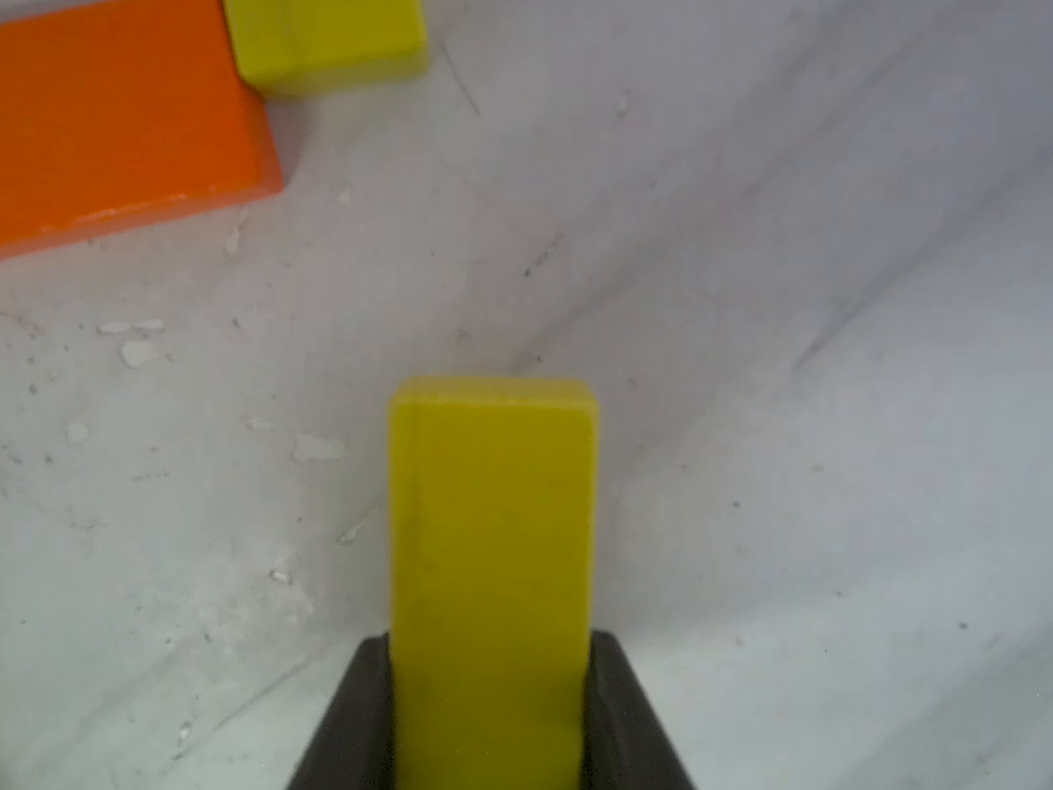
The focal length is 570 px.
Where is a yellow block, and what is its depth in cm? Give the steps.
Location: (517, 660)
Endpoints: (392, 620), (588, 620)
Apparent span = 588 - 392 = 196 px
Physical span: about 2.7 cm
Depth = focal length * physical span / apparent span = 570 * 2.7 / 196 = 7.9 cm
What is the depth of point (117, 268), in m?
0.10
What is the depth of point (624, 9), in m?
0.10
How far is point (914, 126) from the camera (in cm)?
10.6
